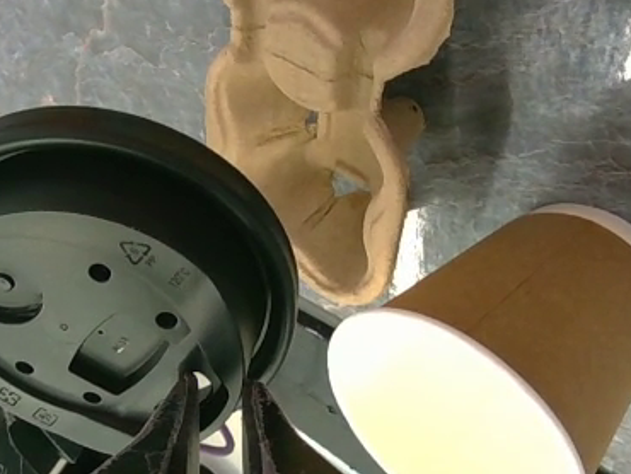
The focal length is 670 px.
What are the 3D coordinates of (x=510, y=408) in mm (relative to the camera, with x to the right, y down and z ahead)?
(50, 45, 176)

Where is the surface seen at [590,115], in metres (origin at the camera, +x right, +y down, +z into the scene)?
(0.086, -0.038, 0.226)

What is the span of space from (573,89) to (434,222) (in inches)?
3.44

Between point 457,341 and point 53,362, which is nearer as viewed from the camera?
point 53,362

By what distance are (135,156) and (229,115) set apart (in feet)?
0.500

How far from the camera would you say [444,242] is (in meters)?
0.298

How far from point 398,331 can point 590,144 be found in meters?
0.094

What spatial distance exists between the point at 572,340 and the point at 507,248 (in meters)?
0.042

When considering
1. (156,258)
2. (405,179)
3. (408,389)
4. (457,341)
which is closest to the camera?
(156,258)

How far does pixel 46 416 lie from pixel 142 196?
0.235ft

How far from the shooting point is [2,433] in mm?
199

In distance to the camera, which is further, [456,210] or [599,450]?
[456,210]

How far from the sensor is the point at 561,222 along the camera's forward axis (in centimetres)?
23.3

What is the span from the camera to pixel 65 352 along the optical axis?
0.154 meters

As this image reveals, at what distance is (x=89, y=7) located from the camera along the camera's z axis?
39.7cm

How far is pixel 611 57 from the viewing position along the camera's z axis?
0.212 metres

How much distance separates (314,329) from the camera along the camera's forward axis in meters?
0.415

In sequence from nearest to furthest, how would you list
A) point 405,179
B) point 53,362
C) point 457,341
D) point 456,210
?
point 53,362 < point 457,341 < point 405,179 < point 456,210

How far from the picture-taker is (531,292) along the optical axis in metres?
0.199

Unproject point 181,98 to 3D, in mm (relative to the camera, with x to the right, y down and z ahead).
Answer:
(-77, -79, 380)

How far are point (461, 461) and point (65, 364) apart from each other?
12.3 centimetres

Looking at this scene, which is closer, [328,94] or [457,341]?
[457,341]

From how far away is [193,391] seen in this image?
13.6cm
